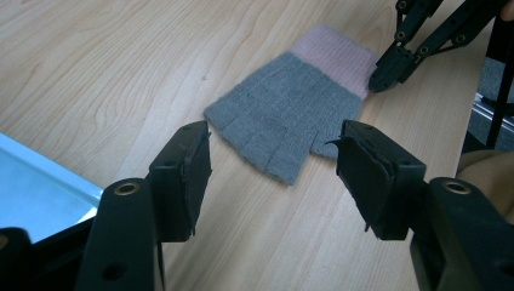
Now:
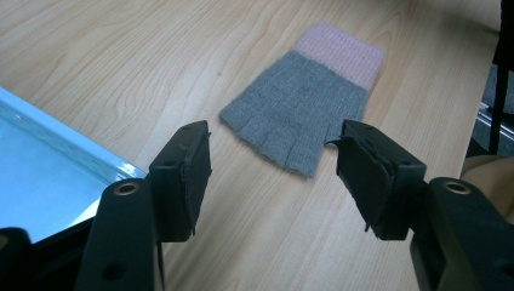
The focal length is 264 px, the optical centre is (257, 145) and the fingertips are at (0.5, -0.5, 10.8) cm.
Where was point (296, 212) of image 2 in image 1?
[287, 221]
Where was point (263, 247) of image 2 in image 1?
[253, 261]
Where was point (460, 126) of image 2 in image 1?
[454, 124]
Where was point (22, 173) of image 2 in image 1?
out of view
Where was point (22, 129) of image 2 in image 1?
out of view
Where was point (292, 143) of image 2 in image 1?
[275, 147]
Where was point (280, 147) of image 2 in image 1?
[262, 150]
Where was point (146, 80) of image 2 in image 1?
[126, 88]
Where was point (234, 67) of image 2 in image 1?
[219, 70]
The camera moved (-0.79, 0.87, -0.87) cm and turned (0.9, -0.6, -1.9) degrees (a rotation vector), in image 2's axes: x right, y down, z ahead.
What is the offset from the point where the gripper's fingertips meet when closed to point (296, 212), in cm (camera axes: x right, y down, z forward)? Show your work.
Same point in image 1: (287, 221)
Lens distortion: small
Corrected for the turn = (287, 221) rotated by (-0.9, 0.6, 1.9) degrees = (287, 227)
Shift in y = 227 - 212 = 15 px
Pixels from centre = 227 - 145 = 82 px
Depth = (focal length · move down - pixels from centre · move ahead) / shift = (264 · 0.87 - 82 · (-0.87)) / 15 = (229.68 - (-71.34)) / 15 = 301.02 / 15 = 20.1 cm
Right of the camera = (x - centre x) · depth / focal length = (296 - 257) · 20.1 / 264 = 3.0 cm
Down from the camera = (y - centre y) · depth / focal length = (212 - 145) · 20.1 / 264 = 5.1 cm
Offset = (right, down, depth) - fingertips = (3.0, 5.1, 20.1) - (0.5, -0.5, 10.8) = (2.5, 5.6, 9.3) cm
Between the fingers? no
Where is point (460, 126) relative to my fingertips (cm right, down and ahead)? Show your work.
Same point in image 1: (454, 124)
Lens distortion: small
Corrected for the turn = (454, 124) rotated by (-0.9, 0.6, 1.9) degrees = (459, 135)
Shift in y = 135 - 126 = 9 px, too small to triangulate
Estimated depth ≈ 26.0 cm
Right of the camera ≈ 20.2 cm
Down from the camera ≈ -1.9 cm
Offset = (right, down, depth) - fingertips = (20.2, -1.9, 26.0) - (0.5, -0.5, 10.8) = (19.7, -1.4, 15.2) cm
Between the fingers? no
